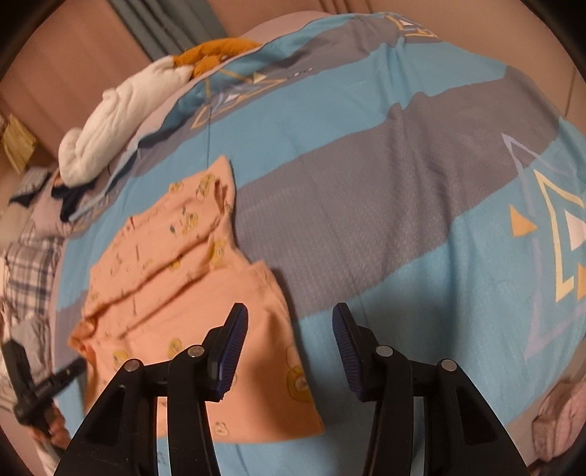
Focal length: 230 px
Prompt: Depth to the surface at (x=214, y=70), please. Answer in cm. Number only.
Response: 40.1

Prompt: Measure how much further back the surface at (x=212, y=119) is relative to the surface at (x=452, y=316). Answer in cm. Number only.
Response: 28.8

Prompt: Distance of the surface at (x=314, y=308) from the lens (cm)? Number only.
Response: 15.6

Prompt: How far from the camera would you say the surface at (x=192, y=71) is (cm)? Number only.
Response: 51.2

Prompt: Work out how far the surface at (x=452, y=316) is from the surface at (x=187, y=285). Answer in cm. Number only.
Response: 22.8

